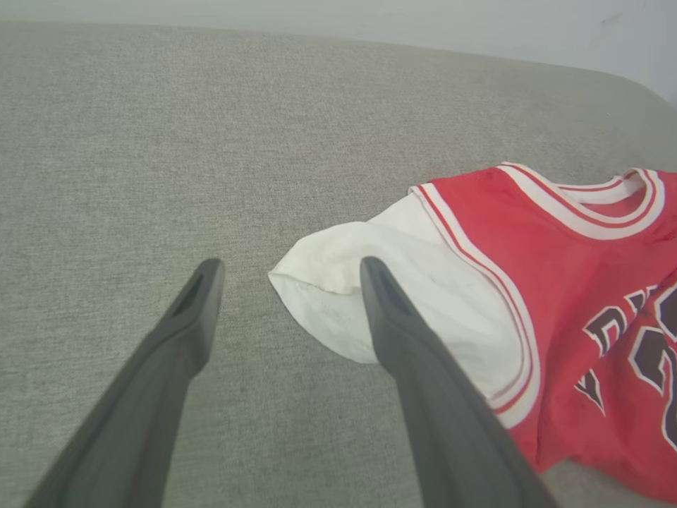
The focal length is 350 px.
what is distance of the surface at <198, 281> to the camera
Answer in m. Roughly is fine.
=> 0.09 metres
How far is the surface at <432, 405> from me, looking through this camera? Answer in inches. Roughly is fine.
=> 3 inches
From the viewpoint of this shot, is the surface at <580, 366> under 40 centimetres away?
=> yes
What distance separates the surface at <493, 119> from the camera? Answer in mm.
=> 336 millimetres
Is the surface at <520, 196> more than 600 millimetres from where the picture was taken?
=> no
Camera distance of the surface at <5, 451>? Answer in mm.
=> 123 millimetres
